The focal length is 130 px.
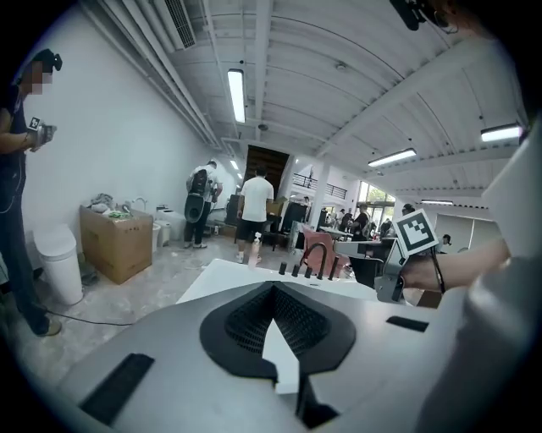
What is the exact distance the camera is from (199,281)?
0.597 metres

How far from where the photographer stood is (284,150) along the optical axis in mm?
3337

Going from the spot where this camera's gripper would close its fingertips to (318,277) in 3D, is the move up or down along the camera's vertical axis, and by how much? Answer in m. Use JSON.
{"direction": "down", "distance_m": 0.425}

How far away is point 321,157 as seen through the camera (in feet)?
11.035

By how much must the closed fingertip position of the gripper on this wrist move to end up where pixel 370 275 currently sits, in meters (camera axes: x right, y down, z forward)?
(0.198, 0.068, 0.101)

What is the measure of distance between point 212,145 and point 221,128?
2.329 feet

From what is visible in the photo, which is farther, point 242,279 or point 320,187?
point 320,187

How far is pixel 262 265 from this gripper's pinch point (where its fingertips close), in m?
2.229

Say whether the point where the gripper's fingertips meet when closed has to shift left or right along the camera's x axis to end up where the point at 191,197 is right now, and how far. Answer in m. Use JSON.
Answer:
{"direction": "left", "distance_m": 1.282}

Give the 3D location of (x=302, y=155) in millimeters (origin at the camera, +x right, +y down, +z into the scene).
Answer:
(902, -1752, 3356)

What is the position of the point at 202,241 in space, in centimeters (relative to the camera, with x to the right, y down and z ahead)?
(-145.7, 53.0, 251.9)

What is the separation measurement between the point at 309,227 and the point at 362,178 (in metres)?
2.624

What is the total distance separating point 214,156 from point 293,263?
4.598 meters

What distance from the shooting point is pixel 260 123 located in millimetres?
2347

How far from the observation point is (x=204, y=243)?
2.465 m

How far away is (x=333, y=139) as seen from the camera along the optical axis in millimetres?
2429

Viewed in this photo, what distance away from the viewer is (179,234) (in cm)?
221.1

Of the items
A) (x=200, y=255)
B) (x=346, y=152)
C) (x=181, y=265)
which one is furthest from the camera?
(x=346, y=152)

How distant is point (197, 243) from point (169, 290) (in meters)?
1.195

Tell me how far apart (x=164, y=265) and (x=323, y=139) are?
3.649 metres

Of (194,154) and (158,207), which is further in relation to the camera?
(194,154)

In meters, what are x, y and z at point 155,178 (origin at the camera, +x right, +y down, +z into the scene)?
(-2.204, -0.743, 1.889)

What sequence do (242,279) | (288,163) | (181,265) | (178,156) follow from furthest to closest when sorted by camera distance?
(288,163), (178,156), (181,265), (242,279)

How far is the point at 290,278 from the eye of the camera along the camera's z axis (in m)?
0.847

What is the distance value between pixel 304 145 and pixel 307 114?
4.014 feet

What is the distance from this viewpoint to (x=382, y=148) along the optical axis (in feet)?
6.968

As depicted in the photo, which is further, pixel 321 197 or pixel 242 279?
pixel 321 197
